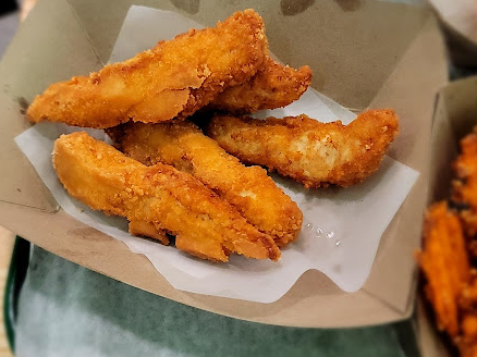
the brown paper food boat seen at column 295, row 36 camera distance	42.0 centimetres
depth of the white paper wrapper seen at column 323, row 212	39.1 centimetres
